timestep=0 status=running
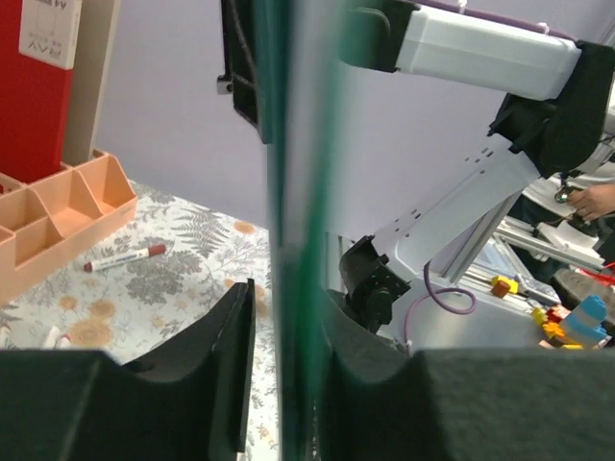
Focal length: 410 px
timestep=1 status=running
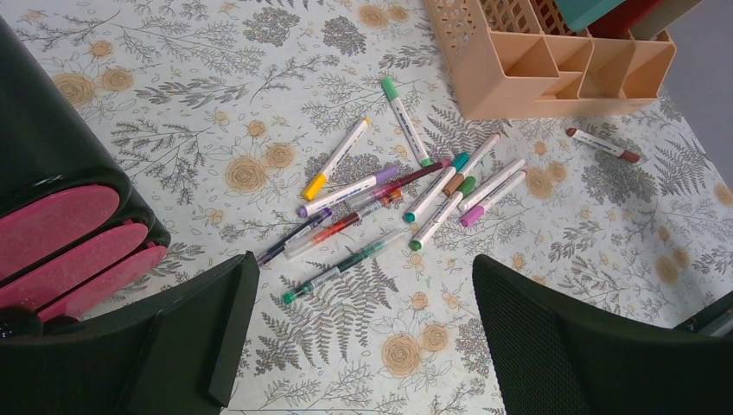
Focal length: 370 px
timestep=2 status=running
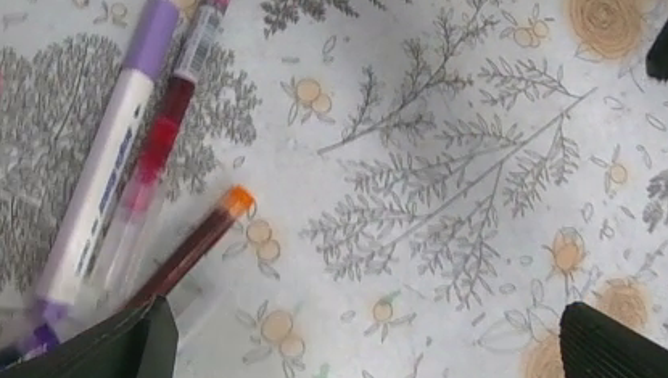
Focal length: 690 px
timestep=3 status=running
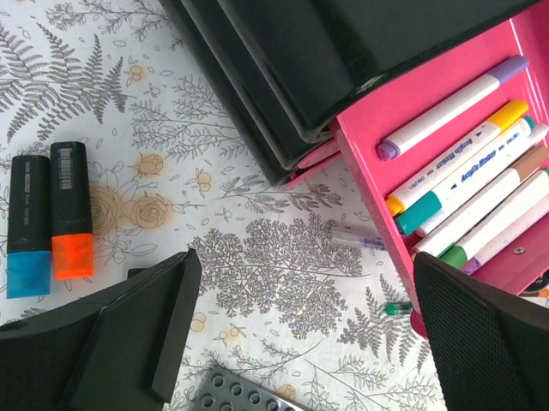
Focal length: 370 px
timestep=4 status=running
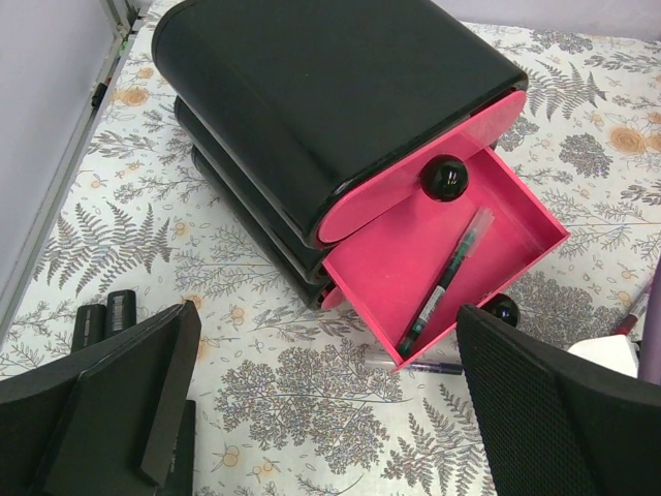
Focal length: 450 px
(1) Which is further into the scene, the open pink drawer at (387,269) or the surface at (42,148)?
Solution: the surface at (42,148)
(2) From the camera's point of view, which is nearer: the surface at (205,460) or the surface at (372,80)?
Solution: the surface at (372,80)
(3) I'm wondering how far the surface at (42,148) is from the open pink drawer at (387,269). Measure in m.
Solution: approx. 0.411 metres
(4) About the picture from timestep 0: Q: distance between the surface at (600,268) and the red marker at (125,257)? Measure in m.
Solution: approx. 1.424 metres
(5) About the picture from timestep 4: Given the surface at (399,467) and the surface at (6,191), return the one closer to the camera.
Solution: the surface at (399,467)
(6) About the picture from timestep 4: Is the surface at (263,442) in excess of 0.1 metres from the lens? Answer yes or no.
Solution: yes
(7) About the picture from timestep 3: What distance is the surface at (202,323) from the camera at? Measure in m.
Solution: approx. 0.301 metres
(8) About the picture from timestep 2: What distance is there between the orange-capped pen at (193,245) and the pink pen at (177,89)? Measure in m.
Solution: approx. 0.058 metres
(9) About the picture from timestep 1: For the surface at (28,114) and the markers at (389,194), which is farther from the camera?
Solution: the markers at (389,194)
